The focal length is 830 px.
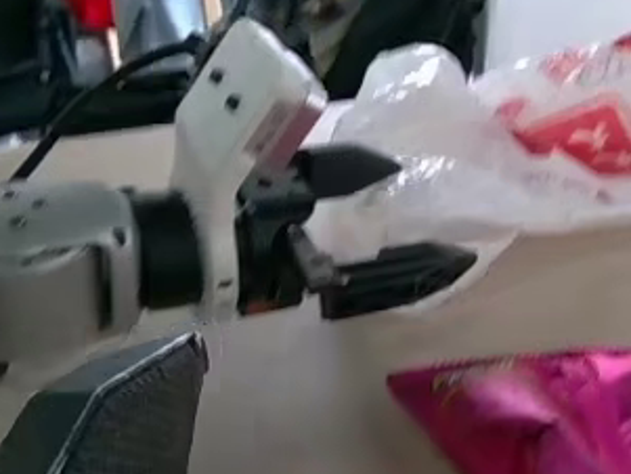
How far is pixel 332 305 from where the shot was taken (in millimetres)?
323

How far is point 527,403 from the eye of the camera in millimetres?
259

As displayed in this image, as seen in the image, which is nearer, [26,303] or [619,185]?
[26,303]

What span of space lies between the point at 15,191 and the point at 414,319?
0.166m

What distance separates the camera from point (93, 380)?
79 millimetres

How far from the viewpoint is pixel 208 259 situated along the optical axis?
31.0 cm

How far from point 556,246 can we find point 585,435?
187mm

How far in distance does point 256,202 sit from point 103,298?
6.5 centimetres

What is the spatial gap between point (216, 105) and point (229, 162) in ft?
0.079

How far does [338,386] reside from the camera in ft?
1.041

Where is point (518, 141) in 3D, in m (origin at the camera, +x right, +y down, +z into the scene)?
(0.121, -0.056, 0.485)

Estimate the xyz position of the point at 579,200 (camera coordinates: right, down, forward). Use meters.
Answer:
(0.145, -0.020, 0.445)

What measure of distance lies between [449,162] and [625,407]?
22.6 centimetres

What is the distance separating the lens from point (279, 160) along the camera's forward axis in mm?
314

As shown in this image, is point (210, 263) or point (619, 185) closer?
point (210, 263)

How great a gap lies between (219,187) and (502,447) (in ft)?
0.439

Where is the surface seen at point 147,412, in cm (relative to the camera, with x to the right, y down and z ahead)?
(-1.7, 1.8, 8.4)

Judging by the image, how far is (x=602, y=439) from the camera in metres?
0.241

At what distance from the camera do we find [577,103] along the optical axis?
52.7 centimetres

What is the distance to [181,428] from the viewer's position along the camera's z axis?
0.094 metres
